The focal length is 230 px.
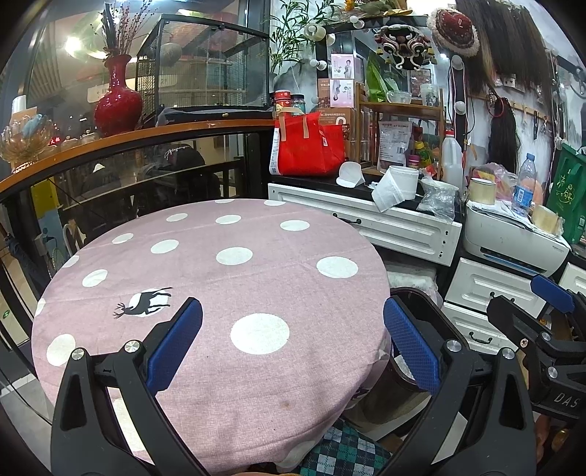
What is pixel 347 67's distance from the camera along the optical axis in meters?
0.846

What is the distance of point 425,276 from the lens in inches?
27.04

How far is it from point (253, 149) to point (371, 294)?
1.354 m

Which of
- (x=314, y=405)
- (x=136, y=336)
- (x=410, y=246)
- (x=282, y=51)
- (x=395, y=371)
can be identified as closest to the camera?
(x=314, y=405)

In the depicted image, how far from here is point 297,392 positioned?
7.11 inches

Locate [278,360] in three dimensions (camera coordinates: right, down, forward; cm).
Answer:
(-1.6, 13.4, 21.7)

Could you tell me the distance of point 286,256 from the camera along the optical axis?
421 millimetres

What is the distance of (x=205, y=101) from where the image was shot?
0.797 meters

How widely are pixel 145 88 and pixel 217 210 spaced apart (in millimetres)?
656

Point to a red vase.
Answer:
(117, 98)

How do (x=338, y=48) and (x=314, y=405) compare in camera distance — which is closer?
(x=314, y=405)

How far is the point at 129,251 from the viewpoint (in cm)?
43.2

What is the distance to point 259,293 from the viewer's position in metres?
0.324

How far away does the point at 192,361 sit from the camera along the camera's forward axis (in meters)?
0.207

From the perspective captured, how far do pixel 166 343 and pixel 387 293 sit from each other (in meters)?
0.312

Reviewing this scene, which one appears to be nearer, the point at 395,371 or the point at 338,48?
the point at 395,371

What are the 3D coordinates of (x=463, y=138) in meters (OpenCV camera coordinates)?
(0.695, -0.401, 0.664)

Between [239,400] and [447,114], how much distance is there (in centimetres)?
110.6
